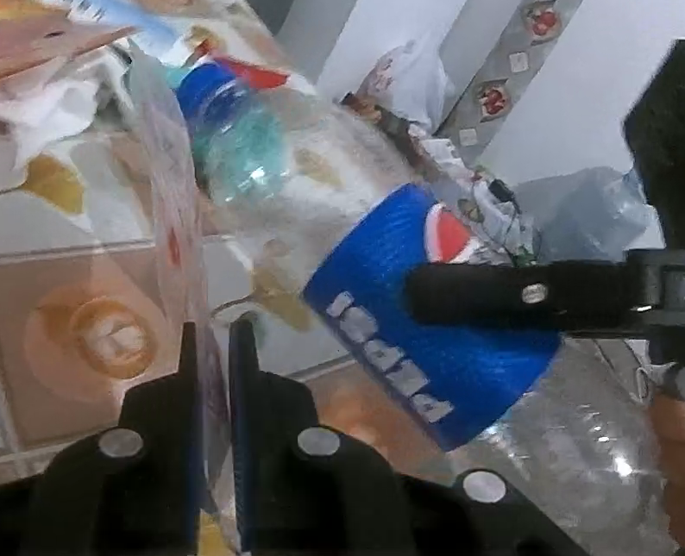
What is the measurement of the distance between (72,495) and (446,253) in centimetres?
11.9

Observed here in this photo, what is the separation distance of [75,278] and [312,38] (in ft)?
4.532

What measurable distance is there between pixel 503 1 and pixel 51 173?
1.779m

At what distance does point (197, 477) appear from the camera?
0.232 feet

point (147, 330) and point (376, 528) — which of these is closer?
point (376, 528)

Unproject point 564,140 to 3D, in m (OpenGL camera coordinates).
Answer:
(0.752, 0.417, -1.607)

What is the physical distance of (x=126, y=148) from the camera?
0.319m

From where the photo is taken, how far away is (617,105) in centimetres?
147.4

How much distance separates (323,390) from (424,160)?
1.314 meters

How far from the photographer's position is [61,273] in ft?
0.768

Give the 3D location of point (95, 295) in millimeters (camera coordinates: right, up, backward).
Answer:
(-118, -10, -238)

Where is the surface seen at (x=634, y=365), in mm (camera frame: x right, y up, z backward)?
(1015, -315, -1611)

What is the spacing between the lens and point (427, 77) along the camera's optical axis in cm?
162.1

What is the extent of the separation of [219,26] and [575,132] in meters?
1.409

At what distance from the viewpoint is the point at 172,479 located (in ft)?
0.224

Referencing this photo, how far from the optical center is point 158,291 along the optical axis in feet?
0.852

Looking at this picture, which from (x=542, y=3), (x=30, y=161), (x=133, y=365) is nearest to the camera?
(x=133, y=365)

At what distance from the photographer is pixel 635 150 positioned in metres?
0.185

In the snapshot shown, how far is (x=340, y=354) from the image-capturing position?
0.977 feet

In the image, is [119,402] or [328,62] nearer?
[119,402]

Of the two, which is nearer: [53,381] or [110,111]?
[53,381]

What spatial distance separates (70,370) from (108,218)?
0.101 metres

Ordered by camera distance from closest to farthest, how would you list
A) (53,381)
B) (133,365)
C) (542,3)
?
1. (53,381)
2. (133,365)
3. (542,3)
